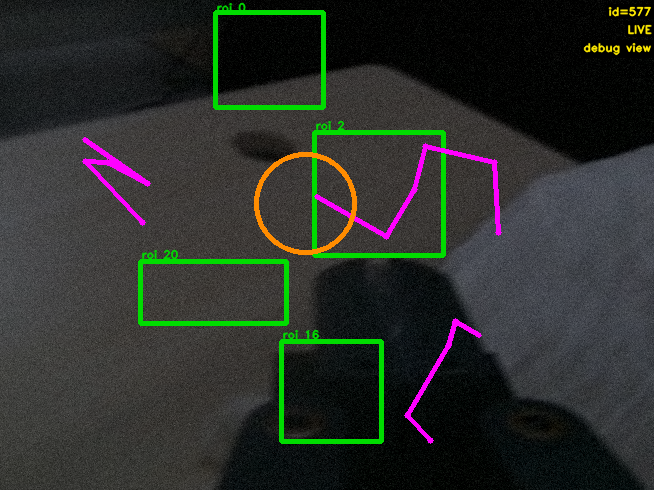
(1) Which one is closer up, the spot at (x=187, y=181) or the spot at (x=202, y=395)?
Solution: the spot at (x=202, y=395)
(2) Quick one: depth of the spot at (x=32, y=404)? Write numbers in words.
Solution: eleven inches
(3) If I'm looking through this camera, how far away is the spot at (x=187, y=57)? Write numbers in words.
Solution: eighty-six inches
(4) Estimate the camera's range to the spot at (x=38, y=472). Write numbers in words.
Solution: ten inches
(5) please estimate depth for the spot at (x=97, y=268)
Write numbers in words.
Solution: fourteen inches
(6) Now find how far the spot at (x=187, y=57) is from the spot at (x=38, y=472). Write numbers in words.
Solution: eighty-one inches
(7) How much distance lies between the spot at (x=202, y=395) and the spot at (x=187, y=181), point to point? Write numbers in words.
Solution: seven inches
